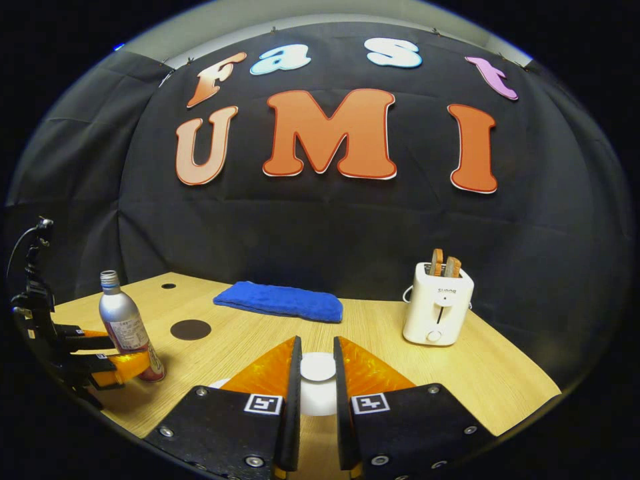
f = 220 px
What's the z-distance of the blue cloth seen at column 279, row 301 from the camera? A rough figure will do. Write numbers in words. five hundred forty-eight millimetres
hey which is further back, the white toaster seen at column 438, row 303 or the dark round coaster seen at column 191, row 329 the dark round coaster
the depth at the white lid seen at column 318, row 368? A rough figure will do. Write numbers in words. one hundred six millimetres
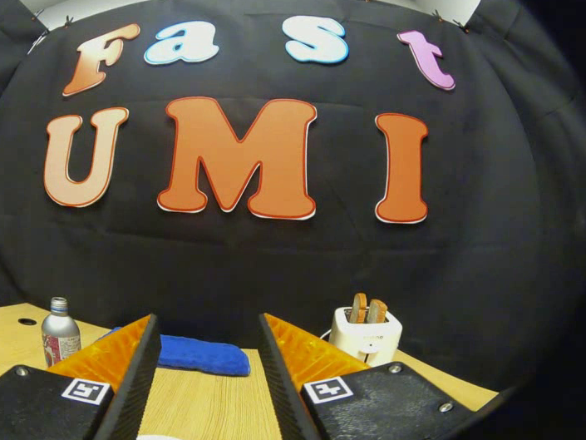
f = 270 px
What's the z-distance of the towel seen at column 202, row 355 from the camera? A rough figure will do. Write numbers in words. five hundred six millimetres
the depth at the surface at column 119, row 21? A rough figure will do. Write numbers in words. five hundred seventy millimetres
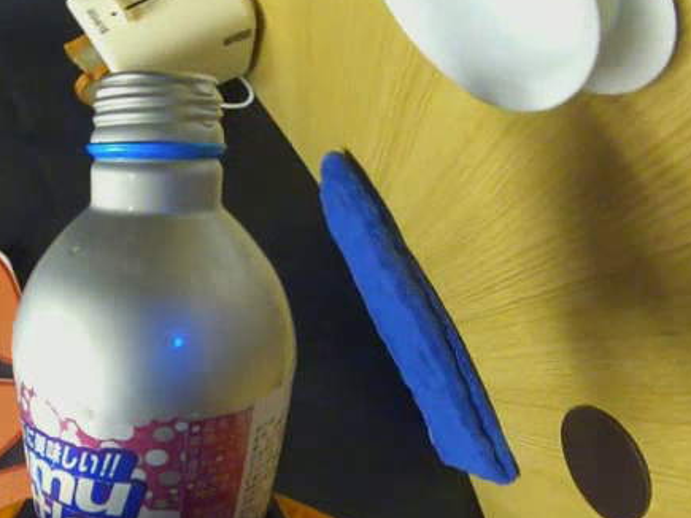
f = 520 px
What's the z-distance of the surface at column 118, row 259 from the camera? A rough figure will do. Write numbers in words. eighty-eight millimetres
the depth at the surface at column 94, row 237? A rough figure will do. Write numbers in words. ninety millimetres
